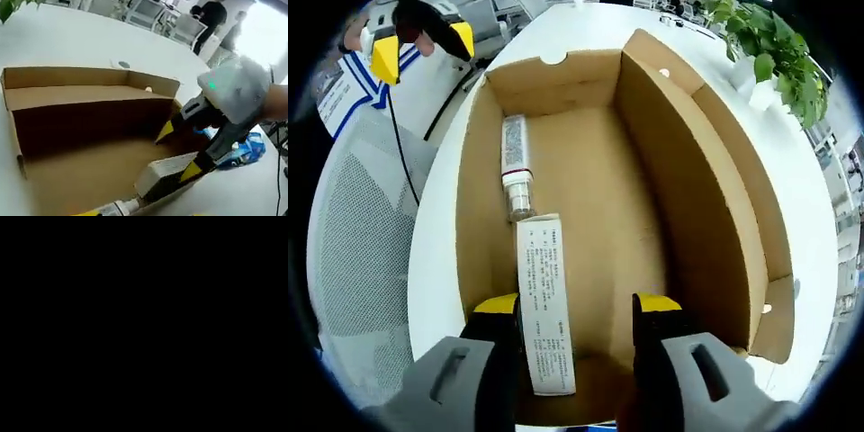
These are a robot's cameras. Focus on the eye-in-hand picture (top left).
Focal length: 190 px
- Camera distance of the surface at <90, 180>?
- 25.6 centimeters.
- Checking: how far is the surface at <13, 212> from my camera right now?
- 16.9 centimeters.
- Is the surface at <254, 150> more remote from the camera than the surface at <121, 7>?
- No.
- How far away does the surface at <223, 90> sit from the point where this was shot?
- 20.1 centimeters.
